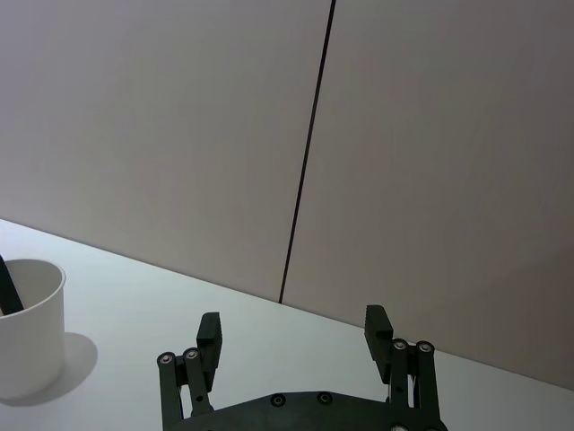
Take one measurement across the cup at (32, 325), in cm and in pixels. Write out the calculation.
Actual size ≈ 13.9 cm
Opposite edges: (31, 394), (33, 260)
Size in pixels = √((33 − 31)² + (394 − 260)²) = 134 px
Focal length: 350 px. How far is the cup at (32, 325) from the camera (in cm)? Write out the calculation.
Distance = focal length × actual size ÷ size in pixels = 350 × 13.9 ÷ 134 = 36.3 cm
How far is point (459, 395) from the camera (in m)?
0.442
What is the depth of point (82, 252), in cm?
54.1
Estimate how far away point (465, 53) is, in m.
0.326
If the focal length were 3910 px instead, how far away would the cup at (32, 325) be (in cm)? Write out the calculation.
Distance = focal length × actual size ÷ size in pixels = 3910 × 13.9 ÷ 134 = 405.6 cm
